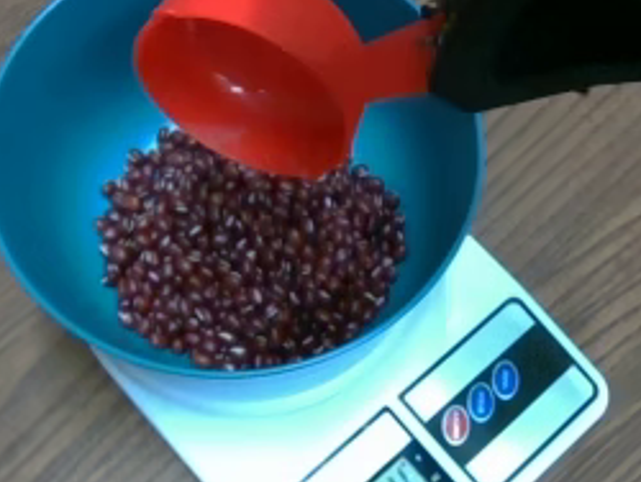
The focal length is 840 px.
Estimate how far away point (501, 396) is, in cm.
34.4
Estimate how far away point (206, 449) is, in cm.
32.2
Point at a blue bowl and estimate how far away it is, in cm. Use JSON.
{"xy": [73, 114], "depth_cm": 31.2}
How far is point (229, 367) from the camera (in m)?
0.301
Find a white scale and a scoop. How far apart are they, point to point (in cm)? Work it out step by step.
White scale: at (367, 452), depth ~ 33.0 cm
Scoop: at (265, 75), depth ~ 23.4 cm
Gap in the image plane ~ 12.0 cm
Depth gap = 33.0 - 23.4 = 9.6 cm
Straight-line distance = sqrt(gap in the image plane**2 + depth gap**2) = sqrt(12.0**2 + 9.6**2) = 15.4 cm
